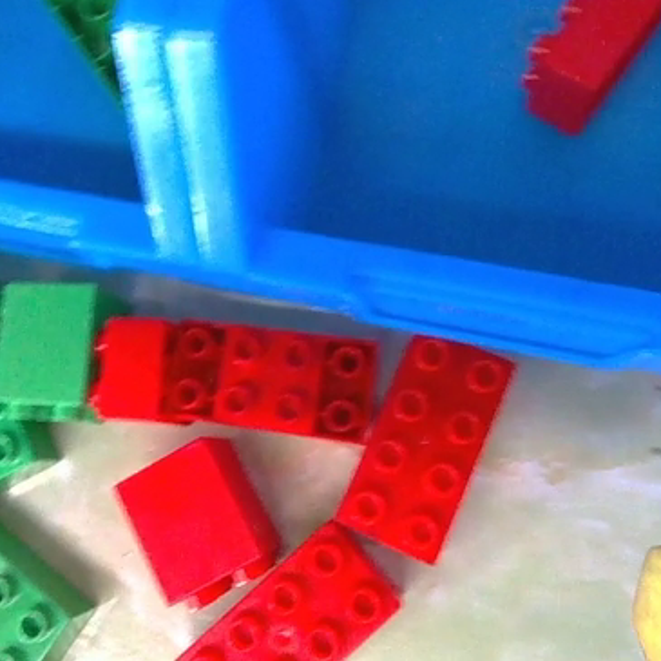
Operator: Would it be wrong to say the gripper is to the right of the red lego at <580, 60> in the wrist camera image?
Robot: yes
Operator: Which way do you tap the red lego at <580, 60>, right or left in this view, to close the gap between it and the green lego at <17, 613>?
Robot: left
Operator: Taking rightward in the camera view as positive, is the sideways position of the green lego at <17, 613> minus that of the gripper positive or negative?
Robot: negative
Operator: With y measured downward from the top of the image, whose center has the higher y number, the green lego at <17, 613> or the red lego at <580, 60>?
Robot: the green lego
